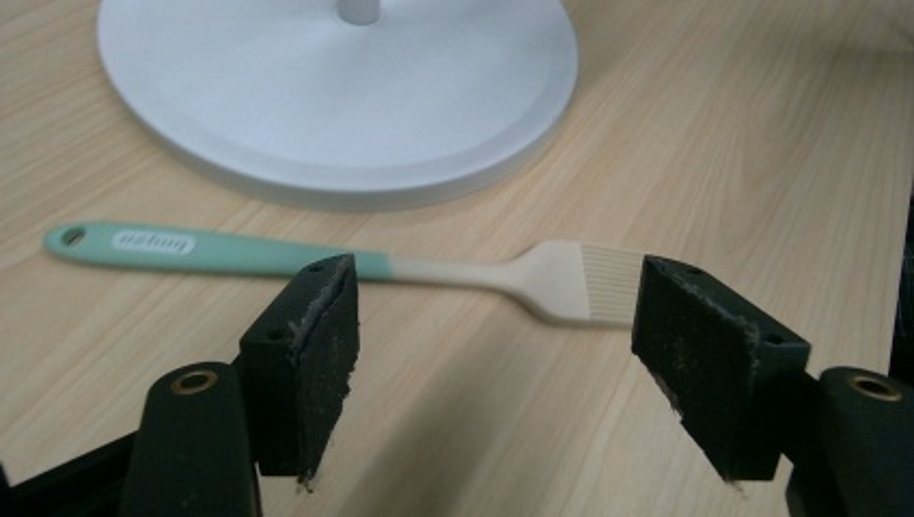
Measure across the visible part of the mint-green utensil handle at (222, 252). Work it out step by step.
Real span ≈ 10.6 cm
Opposite edges: (46, 239), (388, 265)
Span in pixels = √((388 − 46)² + (265 − 239)²) = 343 px
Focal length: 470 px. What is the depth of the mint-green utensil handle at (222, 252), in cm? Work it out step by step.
Distance = focal length × real span ÷ span in pixels = 470 × 10.6 ÷ 343 = 14.5 cm
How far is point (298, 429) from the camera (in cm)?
6.9
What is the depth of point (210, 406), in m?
0.061
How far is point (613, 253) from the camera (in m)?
0.175
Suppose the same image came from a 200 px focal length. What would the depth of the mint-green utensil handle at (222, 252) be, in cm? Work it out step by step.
Distance = focal length × real span ÷ span in pixels = 200 × 10.6 ÷ 343 = 6.2 cm
